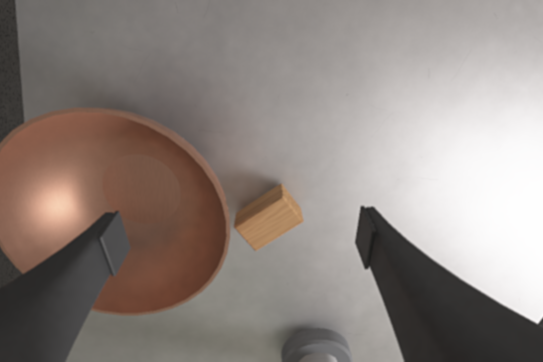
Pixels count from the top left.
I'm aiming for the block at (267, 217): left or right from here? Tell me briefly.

Right, no doubt.

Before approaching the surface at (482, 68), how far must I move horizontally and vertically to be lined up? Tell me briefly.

I'd say 20.0 centimeters to the right and 2.1 centimeters up.

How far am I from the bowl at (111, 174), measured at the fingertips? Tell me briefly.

It measures 23.5 centimeters.

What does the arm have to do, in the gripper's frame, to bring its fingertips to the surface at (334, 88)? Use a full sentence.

It needs 7.1 centimeters to the right, 0.5 centimeters up and 18.7 centimeters forward.

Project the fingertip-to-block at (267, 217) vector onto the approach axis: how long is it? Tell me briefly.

The block at (267, 217): 14.4 centimeters.

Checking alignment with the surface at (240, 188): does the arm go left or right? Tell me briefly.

The answer is left.

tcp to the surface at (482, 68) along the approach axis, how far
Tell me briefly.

Looks like 18.9 centimeters.

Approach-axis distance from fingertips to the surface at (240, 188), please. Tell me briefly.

17.6 centimeters ahead.

